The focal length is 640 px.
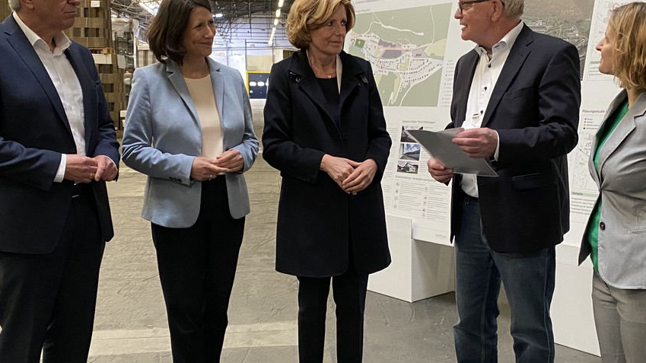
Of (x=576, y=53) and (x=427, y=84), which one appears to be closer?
(x=576, y=53)

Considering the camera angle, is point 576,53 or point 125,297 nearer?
point 576,53

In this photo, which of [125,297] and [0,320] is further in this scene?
[125,297]

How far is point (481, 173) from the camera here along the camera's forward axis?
1.93 metres

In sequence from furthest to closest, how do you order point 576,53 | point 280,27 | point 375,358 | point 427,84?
point 280,27 > point 427,84 > point 375,358 > point 576,53

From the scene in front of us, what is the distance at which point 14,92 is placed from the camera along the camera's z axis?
193 centimetres

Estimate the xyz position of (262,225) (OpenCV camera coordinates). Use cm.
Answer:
(-57, 42, 612)

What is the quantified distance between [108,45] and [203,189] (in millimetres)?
10001

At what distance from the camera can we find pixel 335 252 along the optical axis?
2290mm

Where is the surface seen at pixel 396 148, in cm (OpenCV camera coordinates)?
(45, -20, 387)

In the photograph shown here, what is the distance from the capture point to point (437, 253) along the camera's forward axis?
3944 millimetres

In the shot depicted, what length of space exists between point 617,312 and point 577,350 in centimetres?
152

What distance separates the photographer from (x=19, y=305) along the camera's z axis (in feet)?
6.48

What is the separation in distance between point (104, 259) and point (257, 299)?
5.12 ft

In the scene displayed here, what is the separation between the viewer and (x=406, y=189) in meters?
3.81

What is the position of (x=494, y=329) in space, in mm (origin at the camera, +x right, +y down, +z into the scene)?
(631, 546, 2302)

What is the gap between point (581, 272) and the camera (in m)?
3.00

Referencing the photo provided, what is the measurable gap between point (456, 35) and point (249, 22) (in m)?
32.1

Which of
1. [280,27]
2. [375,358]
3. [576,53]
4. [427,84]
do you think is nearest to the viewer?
[576,53]

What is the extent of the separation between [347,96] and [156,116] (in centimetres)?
67

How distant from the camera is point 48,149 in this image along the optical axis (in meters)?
2.00

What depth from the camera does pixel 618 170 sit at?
5.18ft

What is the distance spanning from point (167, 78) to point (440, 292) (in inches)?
95.5
